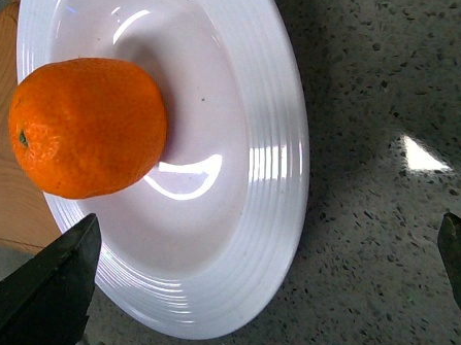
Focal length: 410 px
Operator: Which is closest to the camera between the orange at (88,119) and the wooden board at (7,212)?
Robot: orange
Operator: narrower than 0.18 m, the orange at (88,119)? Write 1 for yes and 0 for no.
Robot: 1
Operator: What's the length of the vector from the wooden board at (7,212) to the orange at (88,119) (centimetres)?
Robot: 29.9
